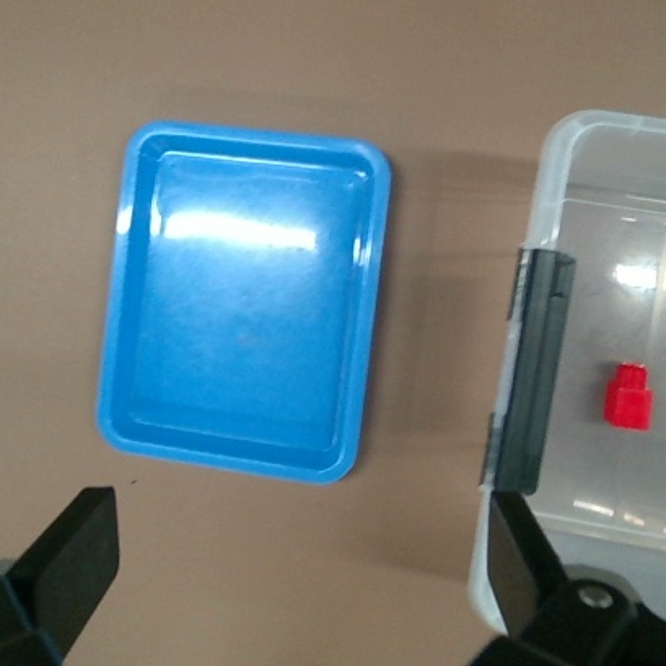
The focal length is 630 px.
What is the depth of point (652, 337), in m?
0.595
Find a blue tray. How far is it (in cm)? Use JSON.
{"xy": [251, 228], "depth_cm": 63.6}
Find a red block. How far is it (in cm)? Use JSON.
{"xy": [627, 396], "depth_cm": 56.3}
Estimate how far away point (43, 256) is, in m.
0.661
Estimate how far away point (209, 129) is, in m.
0.608
